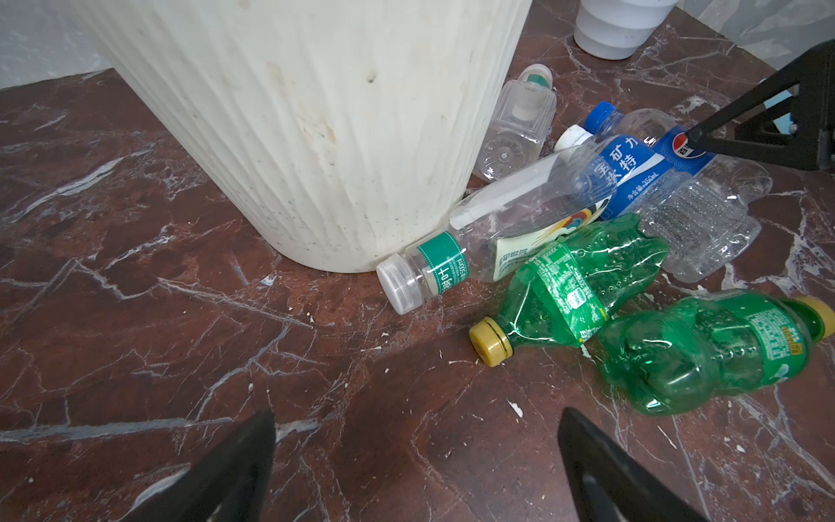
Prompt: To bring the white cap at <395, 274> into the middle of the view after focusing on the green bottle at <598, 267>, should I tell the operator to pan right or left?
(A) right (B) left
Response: B

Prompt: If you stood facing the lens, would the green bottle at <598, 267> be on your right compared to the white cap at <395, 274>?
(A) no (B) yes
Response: A

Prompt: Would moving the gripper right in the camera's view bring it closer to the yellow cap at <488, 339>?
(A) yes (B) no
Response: A

